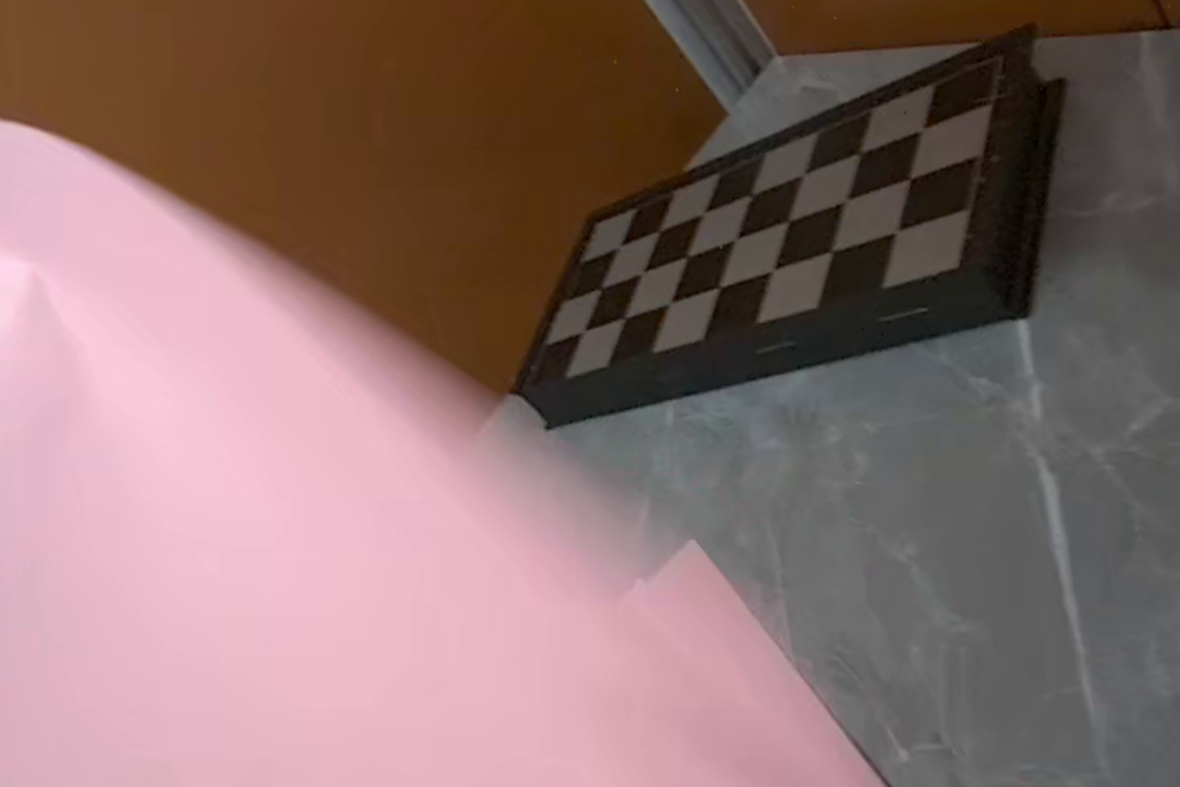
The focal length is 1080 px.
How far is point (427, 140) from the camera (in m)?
0.785
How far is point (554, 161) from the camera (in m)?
0.827
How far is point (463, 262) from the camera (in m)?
0.815
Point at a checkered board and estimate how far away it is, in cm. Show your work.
Position in the image: (795, 243)
Edges: (517, 387), (1048, 159)
Size in pixels = √((1048 - 517)² + (387 - 159)²) = 578 px
Physical size ≈ 32.2 cm
Distance from the camera = focal length · physical size / size in pixels = 1080 · 32.2 / 578 = 60.2 cm
